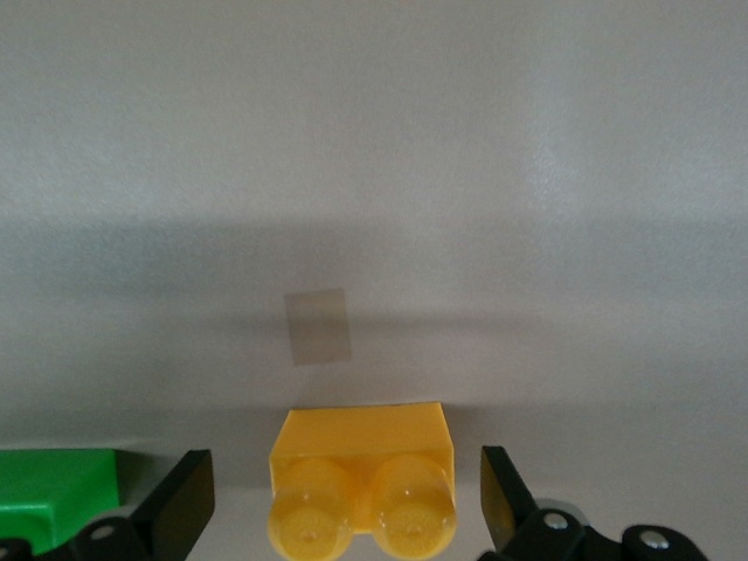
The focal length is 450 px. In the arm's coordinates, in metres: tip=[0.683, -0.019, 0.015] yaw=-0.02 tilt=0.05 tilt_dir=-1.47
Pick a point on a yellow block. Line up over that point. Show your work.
Yellow block: pixel (359, 470)
Where the gripper would land: (349, 456)
Gap right in the picture ≈ 0.004 m
Gap up in the picture ≈ 0.000 m
Picture right, in the arm's axes = (cos(yaw), sin(yaw)) = (cos(-0.02), sin(-0.02)) = (1.000, -0.020)
Picture up, in the arm's axes = (-sin(yaw), cos(yaw)) = (0.020, 1.000)
Move = gap right × picture right + gap up × picture up = 0.004 × (1.000, -0.020) + 0.000 × (0.020, 1.000) = (0.004, 0.000) m
Goal = tip + move = (0.683, -0.019) + (0.004, 0.000) = (0.687, -0.019) m
Length of the move = √(0.004² + 0.000²) = 0.004 m
Lined up already (within 0.02 m)? 0.004 < 0.02, so yes
